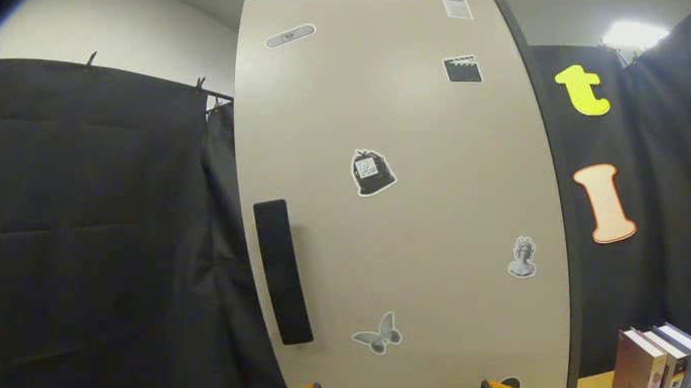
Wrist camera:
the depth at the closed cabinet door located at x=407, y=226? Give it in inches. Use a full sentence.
The distance between the lens and the closed cabinet door located at x=407, y=226 is 12.3 in.
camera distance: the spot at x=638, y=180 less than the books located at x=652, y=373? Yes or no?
no
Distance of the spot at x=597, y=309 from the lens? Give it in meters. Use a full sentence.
Relative to the camera, the spot at x=597, y=309 sits at a depth of 0.787 m.
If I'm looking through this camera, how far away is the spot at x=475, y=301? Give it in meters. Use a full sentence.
From the lens, the spot at x=475, y=301 is about 0.298 m away.
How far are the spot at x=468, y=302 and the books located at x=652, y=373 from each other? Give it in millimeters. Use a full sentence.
In the real scene, the spot at x=468, y=302 and the books located at x=652, y=373 are separated by 437 mm, point to point.
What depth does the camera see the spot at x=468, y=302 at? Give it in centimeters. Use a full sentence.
Seen from the camera, the spot at x=468, y=302 lies at a depth of 29.8 cm.
